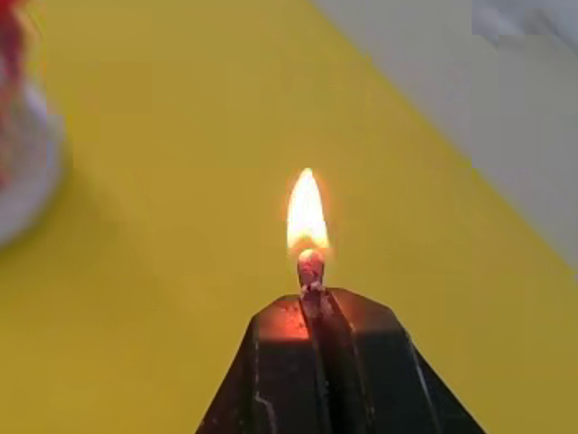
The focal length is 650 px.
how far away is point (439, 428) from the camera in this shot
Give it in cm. 6.6 centimetres
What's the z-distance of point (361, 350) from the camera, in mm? 73 millimetres
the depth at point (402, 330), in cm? 7.8 centimetres
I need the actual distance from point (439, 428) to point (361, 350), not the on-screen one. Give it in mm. 12 millimetres
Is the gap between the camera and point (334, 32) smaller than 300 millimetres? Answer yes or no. No
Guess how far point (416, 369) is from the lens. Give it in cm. 7.2 centimetres
